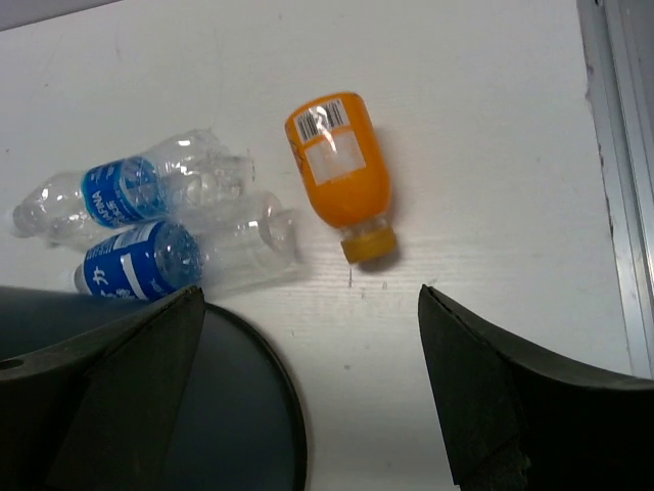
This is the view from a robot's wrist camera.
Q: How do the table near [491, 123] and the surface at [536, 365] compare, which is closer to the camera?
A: The surface at [536, 365], I think.
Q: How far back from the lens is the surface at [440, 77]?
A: Around 33.5 cm.
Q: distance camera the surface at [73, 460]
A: Looks like 7.0 cm.
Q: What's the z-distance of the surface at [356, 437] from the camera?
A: Approximately 29.8 cm.
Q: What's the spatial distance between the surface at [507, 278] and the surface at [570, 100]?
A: I get 14.7 cm.
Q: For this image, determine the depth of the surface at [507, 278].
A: The camera is 29.2 cm from the surface at [507, 278].
